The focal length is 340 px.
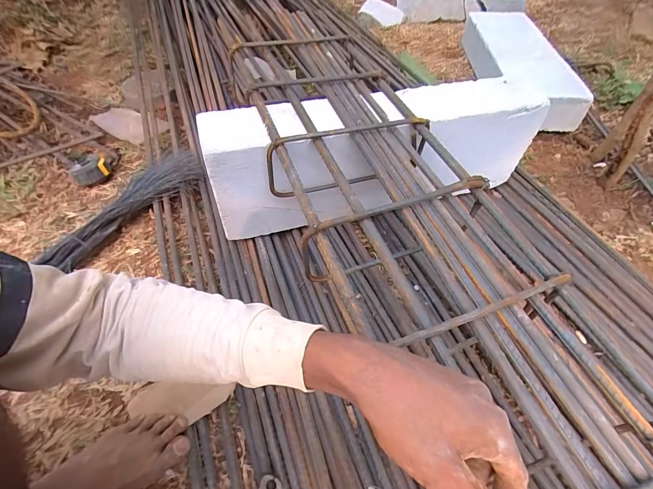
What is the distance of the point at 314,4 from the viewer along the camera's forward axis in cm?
163.1

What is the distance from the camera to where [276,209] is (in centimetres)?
58.1

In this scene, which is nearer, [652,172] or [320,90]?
[320,90]

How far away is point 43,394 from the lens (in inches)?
20.22

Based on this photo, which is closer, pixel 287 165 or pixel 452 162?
pixel 287 165

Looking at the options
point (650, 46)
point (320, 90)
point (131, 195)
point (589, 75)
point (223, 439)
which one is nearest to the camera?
point (223, 439)

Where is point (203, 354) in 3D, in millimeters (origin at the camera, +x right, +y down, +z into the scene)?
(-91, 82, 253)

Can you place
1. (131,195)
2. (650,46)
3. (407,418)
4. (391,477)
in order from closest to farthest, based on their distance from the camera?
1. (407,418)
2. (391,477)
3. (131,195)
4. (650,46)

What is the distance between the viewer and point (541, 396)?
0.287 m

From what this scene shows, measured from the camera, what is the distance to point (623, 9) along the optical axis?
152.8 cm

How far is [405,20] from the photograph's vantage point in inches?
59.85

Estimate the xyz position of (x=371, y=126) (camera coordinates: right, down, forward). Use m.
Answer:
(0.064, -0.167, 0.482)

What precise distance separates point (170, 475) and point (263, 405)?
14.5cm

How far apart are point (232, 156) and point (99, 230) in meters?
0.355

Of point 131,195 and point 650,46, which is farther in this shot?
point 650,46

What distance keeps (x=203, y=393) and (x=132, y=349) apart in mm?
257

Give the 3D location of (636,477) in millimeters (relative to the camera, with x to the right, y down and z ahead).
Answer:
(226, 170, 249)

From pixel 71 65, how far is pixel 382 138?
4.184 ft

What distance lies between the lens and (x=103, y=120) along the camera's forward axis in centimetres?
99.8

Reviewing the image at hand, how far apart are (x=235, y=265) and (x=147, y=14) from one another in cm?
144.4

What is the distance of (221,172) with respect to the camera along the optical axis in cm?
49.4

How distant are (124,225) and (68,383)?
12.46 inches

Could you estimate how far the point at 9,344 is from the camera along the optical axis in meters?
0.222
